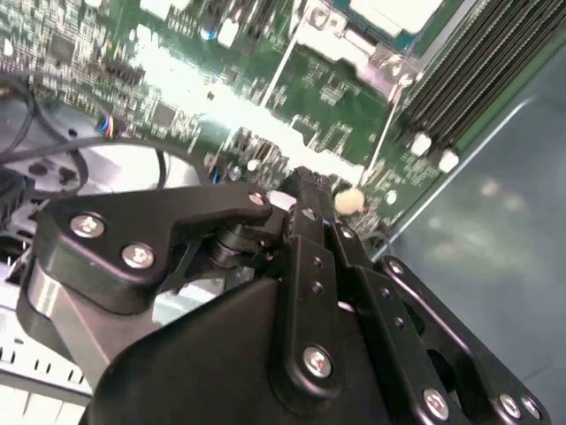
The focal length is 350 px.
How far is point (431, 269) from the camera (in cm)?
19.5
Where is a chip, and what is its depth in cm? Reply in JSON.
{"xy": [62, 48], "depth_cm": 17.9}
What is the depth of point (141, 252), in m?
0.070
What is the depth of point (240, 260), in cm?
11.0
